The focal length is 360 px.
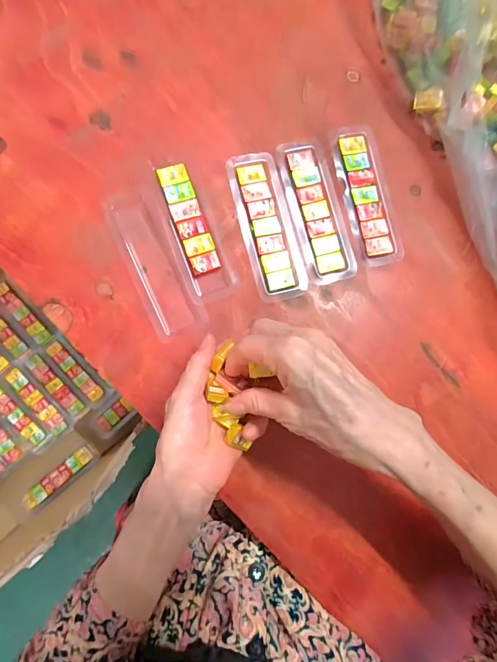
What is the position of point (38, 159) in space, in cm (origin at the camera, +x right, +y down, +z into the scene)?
(-18.6, -15.2, 31.6)

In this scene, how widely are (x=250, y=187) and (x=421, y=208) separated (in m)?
0.17

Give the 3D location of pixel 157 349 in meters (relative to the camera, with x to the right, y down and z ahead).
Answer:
(-0.079, 0.016, 0.310)

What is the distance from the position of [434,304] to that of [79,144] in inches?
14.36

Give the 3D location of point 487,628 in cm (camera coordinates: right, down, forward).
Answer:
(19.0, 23.6, 28.3)

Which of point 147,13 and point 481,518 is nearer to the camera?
point 481,518

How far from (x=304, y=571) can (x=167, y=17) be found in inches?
20.63

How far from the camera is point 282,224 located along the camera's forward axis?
332mm

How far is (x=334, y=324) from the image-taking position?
34.1cm

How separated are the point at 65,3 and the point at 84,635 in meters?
0.53

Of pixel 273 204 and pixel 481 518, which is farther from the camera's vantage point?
pixel 273 204

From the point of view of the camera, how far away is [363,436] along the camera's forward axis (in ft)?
0.67

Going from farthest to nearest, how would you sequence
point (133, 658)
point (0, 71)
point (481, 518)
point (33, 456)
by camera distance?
point (33, 456) → point (0, 71) → point (133, 658) → point (481, 518)

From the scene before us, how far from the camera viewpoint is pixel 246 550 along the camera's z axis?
332 millimetres

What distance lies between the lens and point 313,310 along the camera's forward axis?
338 mm

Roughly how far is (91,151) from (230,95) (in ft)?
0.46

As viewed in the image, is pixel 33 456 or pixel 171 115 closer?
pixel 171 115

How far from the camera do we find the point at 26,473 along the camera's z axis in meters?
0.62

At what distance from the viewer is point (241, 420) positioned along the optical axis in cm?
27.7

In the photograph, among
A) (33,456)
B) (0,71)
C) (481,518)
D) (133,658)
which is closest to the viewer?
(481,518)

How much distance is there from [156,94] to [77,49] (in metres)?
0.08

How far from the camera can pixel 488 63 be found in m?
0.35

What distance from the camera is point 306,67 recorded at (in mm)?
355
